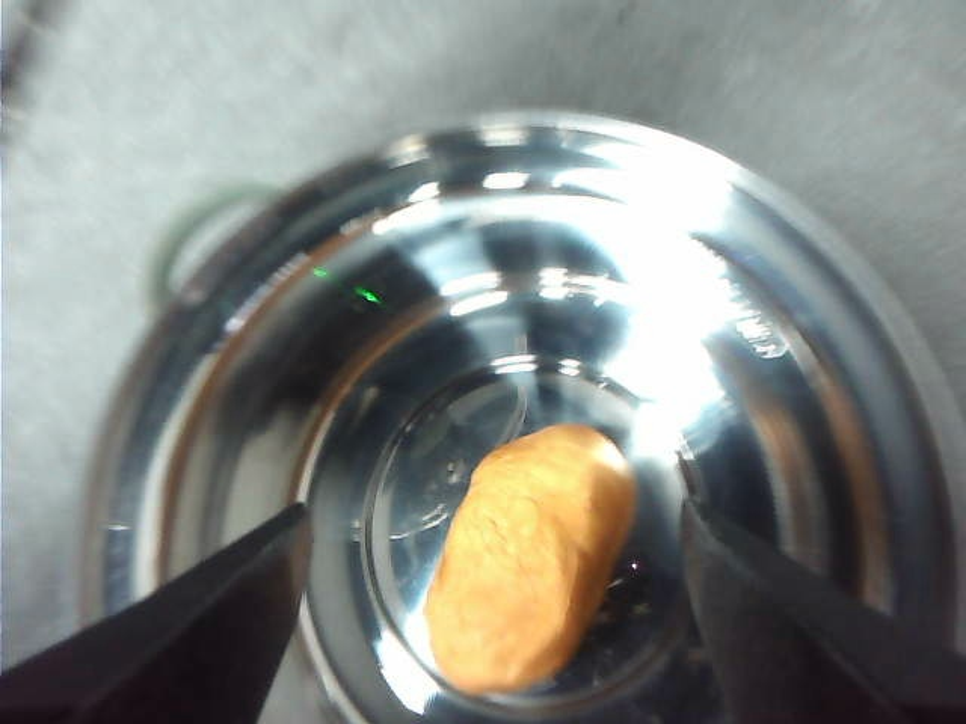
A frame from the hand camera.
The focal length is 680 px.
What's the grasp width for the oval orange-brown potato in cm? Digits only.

5.3

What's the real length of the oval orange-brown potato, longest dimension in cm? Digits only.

8.8

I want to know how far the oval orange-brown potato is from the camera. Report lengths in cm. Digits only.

21.0

